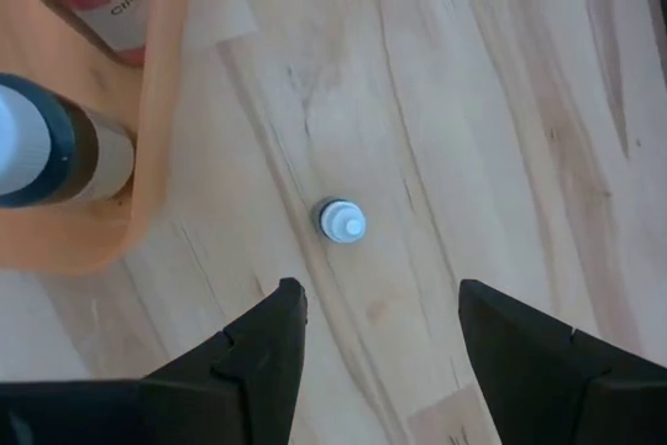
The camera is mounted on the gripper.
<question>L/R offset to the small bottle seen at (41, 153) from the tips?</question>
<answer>8.6 centimeters to the left</answer>
